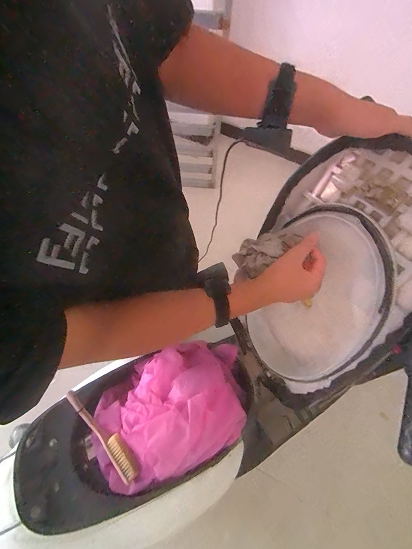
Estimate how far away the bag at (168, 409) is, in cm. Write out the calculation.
Opposite edges: (93, 447), (240, 388)
Actual size parallel to the image plane ≈ 37.4 cm
Size in the image = √((240 − 93)² + (447 − 388)²) = 158 px
Focal length ≈ 250 px
Distance from the camera = focal length × actual size / size in the image = 250 × 37.4 / 158 = 59.2 cm
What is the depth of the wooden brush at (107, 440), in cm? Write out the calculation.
Opposite edges: (72, 391), (133, 481)
Actual size parallel to the image plane ≈ 23.3 cm
Size in the image = √((133 − 72)² + (481 − 391)²) = 109 px
Distance from the camera = focal length × actual size / size in the image = 250 × 23.3 / 109 = 53.4 cm
